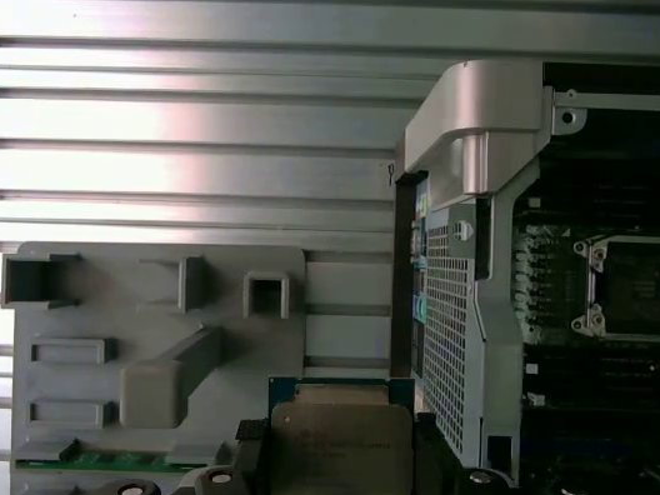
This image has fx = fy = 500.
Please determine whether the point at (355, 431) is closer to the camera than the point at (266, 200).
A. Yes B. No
A.
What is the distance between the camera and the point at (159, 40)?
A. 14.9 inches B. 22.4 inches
A.
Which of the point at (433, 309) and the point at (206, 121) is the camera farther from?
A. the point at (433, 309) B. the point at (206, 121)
B.
